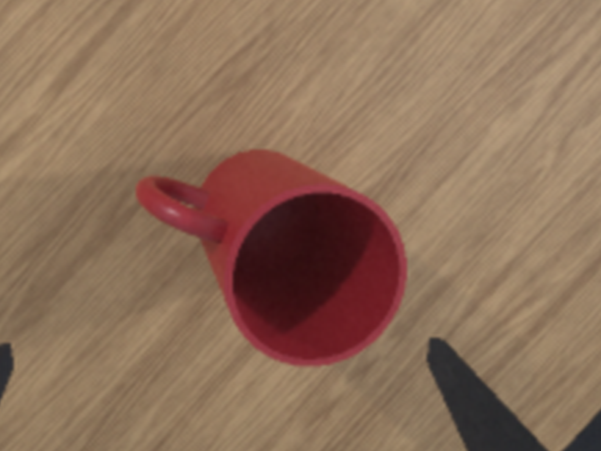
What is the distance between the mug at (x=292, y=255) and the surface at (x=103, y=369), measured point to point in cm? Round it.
12
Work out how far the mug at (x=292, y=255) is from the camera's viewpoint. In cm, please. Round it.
31
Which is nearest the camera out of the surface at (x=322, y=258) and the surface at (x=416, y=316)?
surface at (x=322, y=258)
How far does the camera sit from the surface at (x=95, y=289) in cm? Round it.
29
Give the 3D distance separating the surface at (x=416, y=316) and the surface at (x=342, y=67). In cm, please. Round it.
15
